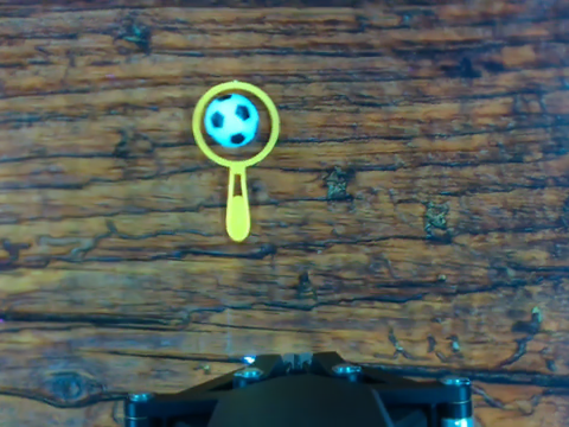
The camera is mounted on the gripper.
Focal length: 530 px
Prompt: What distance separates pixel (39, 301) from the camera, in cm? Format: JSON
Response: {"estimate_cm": 38.5}

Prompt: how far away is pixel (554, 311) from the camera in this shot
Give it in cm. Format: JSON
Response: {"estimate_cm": 38.6}

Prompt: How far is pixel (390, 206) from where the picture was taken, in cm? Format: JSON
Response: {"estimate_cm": 38.6}

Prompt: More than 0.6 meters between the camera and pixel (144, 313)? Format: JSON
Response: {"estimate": false}

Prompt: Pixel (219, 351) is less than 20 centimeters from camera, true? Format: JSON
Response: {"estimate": false}

